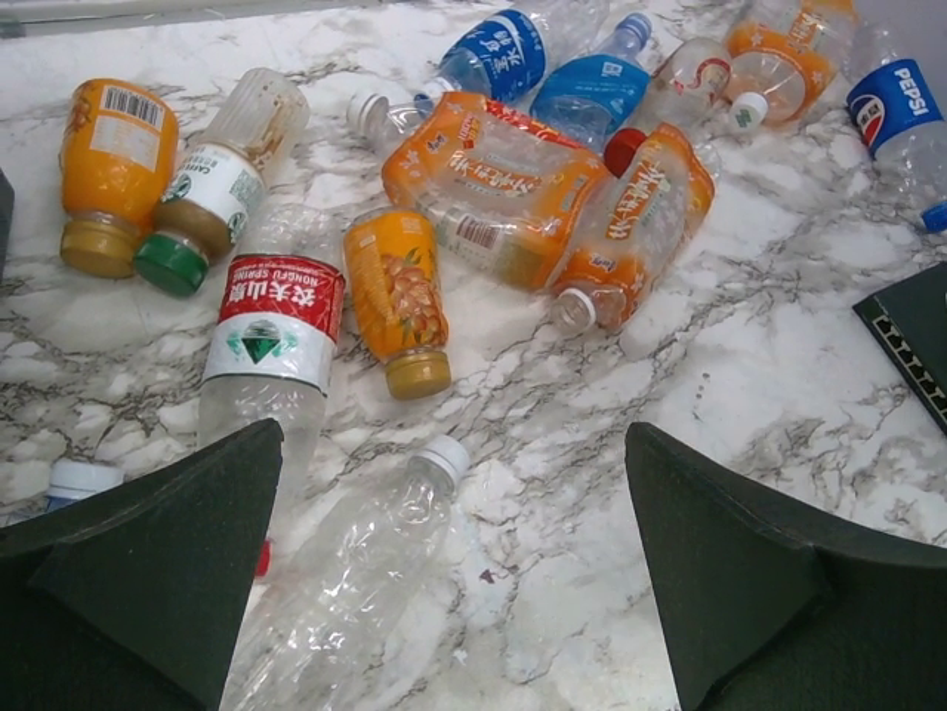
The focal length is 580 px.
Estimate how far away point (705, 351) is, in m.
0.450
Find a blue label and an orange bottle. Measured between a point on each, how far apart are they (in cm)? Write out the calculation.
Blue label: at (892, 102), depth ≈ 56.0 cm
Orange bottle: at (120, 141), depth ≈ 35.3 cm
Difference across the image ≈ 63.6 cm
Depth difference = 56.0 − 35.3 = 20.7 cm
Straight-line distance = √(difference across the image² + depth difference²) = √(63.6² + 20.7²) = 66.9 cm
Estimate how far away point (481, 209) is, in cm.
39.9
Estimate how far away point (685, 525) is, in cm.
10.6
